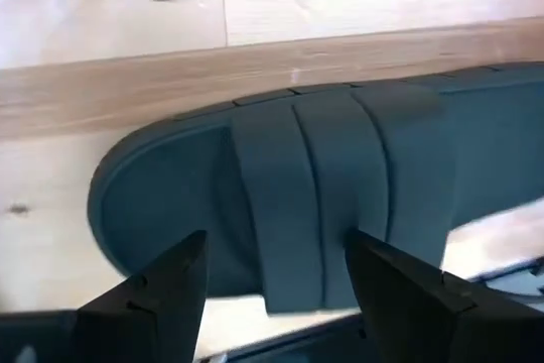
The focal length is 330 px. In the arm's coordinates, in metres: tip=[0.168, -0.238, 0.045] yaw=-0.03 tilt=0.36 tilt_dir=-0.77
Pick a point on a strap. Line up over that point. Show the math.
Strap: pixel (267, 134)
Spot straight below the gripper: (272, 228)
Error right in the image: about 0.003 m
Error up in the image: about 0.028 m
Image right, in the arm's axes = (cos(yaw), sin(yaw)) = (cos(-0.03), sin(-0.03)) = (1.000, -0.030)
Image up, in the arm's axes = (-sin(yaw), cos(yaw)) = (0.030, 1.000)
Move = error right * image right + error up * image up = 0.003 * (1.000, -0.030) + 0.028 * (0.030, 1.000) = (0.004, 0.028) m
New position = tip + move = (0.168, -0.238) + (0.004, 0.028) = (0.172, -0.210) m
Distance to move = sqrt(0.004^2 + 0.028^2) = 0.028 m
Lined up before the move (within 0.02 m)? 0.028 >= 0.02, so no
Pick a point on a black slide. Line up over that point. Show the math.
Black slide: pixel (394, 157)
Spot straight below the gripper: (272, 228)
Error right in the image: about 0.043 m
Error up in the image: about 0.022 m
Image right, in the arm's axes = (cos(yaw), sin(yaw)) = (cos(-0.03), sin(-0.03)) = (1.000, -0.030)
Image up, in the arm's axes = (-sin(yaw), cos(yaw)) = (0.030, 1.000)
Move = error right * image right + error up * image up = 0.043 * (1.000, -0.030) + 0.022 * (0.030, 1.000) = (0.044, 0.021) m
New position = tip + move = (0.168, -0.238) + (0.044, 0.021) = (0.212, -0.217) m
Distance to move = sqrt(0.044^2 + 0.021^2) = 0.049 m
Lined up before the move (within 0.02 m)? 0.049 >= 0.02, so no
